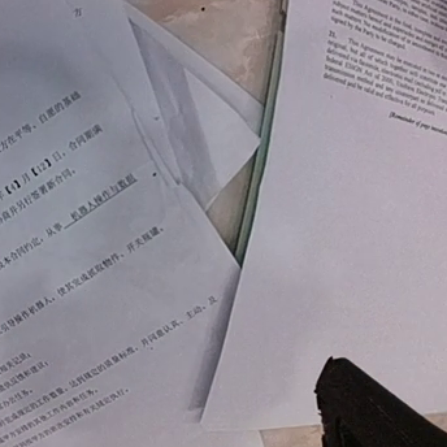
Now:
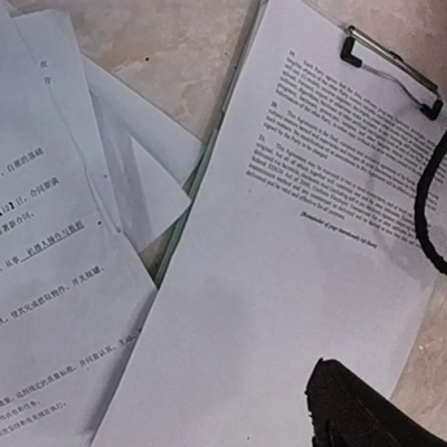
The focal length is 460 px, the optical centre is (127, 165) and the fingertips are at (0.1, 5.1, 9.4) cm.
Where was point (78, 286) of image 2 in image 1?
[134, 252]
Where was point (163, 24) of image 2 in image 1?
out of view
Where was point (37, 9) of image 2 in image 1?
out of view
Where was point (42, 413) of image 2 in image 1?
[101, 403]
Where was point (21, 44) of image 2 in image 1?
out of view
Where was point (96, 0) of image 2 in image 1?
out of view
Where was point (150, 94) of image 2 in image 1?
[205, 49]
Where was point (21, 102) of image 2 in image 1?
[49, 39]
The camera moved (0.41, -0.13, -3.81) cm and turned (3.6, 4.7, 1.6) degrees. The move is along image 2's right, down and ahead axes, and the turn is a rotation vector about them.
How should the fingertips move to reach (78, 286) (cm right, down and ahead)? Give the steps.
Same point in image 1: (134, 252)
Lens distortion: too large to triangulate
Depth by eye ~ 24.3 cm
Right of the camera = (x - centre x) * depth / focal length = (78 - 127) * 24.3 / 460 = -2.6 cm
Down from the camera = (y - centre y) * depth / focal length = (286 - 165) * 24.3 / 460 = 6.4 cm
From the fingertips = (right, down, depth) - fingertips = (-2.6, 6.4, 24.3) - (0.1, 5.1, 9.4) = (-2.7, 1.3, 14.9) cm
Would closing now pinch that exact spot? no
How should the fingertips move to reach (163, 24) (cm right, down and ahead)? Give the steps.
Same point in image 1: out of view, so can't triangulate
Depth by eye ~ 25.6 cm
Right of the camera ~ 2.1 cm
Down from the camera ~ -8.2 cm
From the fingertips = (right, down, depth) - fingertips = (2.1, -8.2, 25.6) - (0.1, 5.1, 9.4) = (2.0, -13.3, 16.2) cm
Would closing now pinch that exact spot? no
